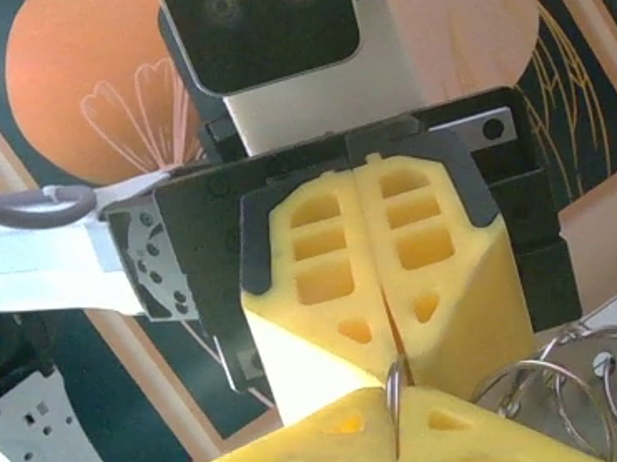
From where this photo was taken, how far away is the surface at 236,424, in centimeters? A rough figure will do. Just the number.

85

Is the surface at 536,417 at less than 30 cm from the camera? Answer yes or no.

yes

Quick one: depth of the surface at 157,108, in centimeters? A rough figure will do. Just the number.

79

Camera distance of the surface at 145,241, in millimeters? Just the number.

293

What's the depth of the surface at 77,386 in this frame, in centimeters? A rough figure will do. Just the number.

83

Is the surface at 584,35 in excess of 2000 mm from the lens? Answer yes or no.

no

